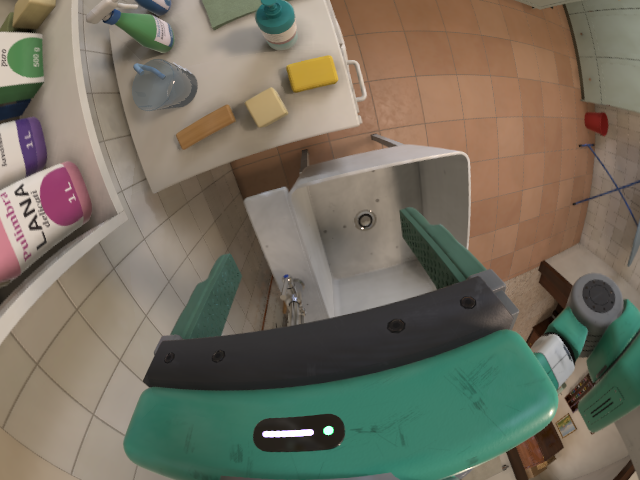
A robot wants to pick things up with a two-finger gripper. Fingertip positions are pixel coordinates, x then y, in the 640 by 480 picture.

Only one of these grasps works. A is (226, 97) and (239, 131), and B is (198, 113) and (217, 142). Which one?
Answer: B

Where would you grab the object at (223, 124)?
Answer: [[203, 114], [213, 139]]

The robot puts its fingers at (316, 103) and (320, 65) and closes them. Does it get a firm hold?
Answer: No

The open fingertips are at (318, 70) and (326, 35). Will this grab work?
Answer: No

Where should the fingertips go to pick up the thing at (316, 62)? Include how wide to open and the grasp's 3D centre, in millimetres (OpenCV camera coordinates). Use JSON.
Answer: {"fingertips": [[306, 58], [317, 92]], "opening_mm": 86, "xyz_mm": [-17, -355, 439]}

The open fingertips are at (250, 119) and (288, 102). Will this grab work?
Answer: Yes

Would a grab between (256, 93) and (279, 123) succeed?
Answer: Yes

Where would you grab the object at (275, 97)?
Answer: [[249, 118], [285, 98]]

